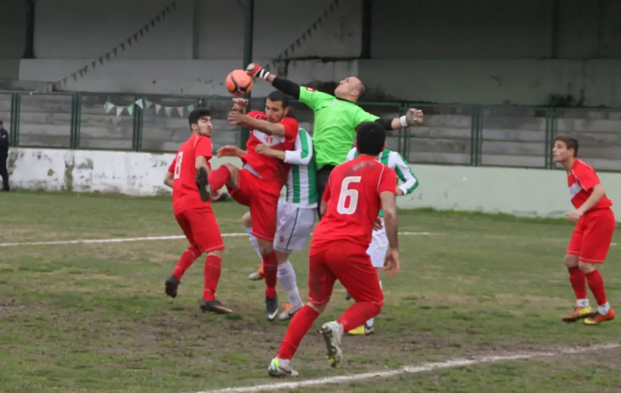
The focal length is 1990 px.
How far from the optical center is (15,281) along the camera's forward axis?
21.6m

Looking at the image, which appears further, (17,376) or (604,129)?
(604,129)

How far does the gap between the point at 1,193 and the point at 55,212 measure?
1186 cm

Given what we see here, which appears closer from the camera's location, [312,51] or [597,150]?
[597,150]

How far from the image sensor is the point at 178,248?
28950mm

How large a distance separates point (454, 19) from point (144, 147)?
11.7 metres

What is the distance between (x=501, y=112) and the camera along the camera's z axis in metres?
48.3

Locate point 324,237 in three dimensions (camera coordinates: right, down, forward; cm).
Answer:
(10, 28, 1353)

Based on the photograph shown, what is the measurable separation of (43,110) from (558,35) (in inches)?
586

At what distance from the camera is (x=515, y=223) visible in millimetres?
42886

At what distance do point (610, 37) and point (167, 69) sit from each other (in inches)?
703

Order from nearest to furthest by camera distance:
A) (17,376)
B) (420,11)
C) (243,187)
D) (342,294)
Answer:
(17,376), (243,187), (342,294), (420,11)

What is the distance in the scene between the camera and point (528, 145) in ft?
154

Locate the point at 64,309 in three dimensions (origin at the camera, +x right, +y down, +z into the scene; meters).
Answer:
(-2.30, 1.06, 18.62)

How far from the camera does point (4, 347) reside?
1507cm

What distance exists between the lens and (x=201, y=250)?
19608mm

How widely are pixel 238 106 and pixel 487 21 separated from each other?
42225 millimetres

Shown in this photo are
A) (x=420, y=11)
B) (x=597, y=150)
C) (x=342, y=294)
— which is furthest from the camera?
(x=420, y=11)

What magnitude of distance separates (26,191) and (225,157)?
6.07m

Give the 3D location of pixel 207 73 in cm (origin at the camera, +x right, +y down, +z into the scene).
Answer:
(-342, -411, 6622)

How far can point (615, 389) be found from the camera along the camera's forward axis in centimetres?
1356

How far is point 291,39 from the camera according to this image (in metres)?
64.7

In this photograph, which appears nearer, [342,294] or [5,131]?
[342,294]
